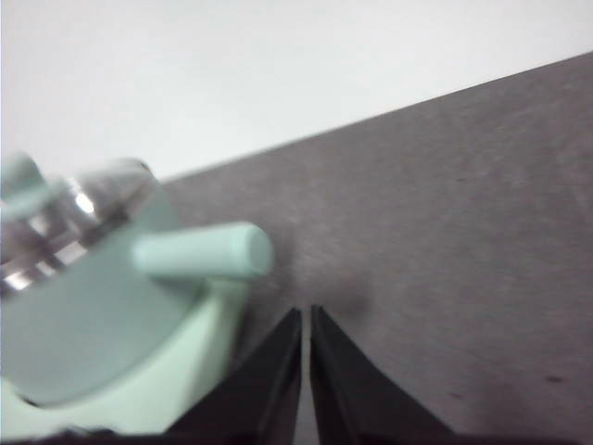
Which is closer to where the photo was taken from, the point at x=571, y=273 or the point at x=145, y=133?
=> the point at x=571, y=273
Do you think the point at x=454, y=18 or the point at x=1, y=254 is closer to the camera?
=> the point at x=1, y=254
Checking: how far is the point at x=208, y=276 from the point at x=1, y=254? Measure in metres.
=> 0.114 m
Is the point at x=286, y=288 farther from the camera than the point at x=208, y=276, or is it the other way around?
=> the point at x=286, y=288
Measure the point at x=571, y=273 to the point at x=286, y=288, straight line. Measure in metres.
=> 0.221 m
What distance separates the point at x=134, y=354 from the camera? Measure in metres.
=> 0.266 m
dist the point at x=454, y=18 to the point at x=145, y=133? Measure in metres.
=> 0.550 m
